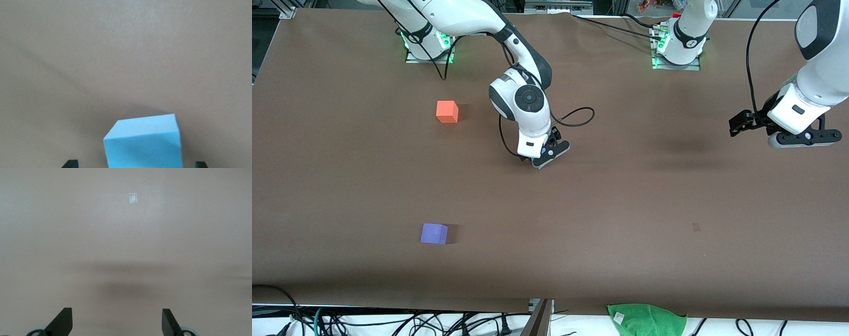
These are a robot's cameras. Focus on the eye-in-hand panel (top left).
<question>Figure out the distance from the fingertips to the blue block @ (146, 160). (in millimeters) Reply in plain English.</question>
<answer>From the end effector fingertips to the blue block @ (146, 160) it is 13 millimeters.</answer>
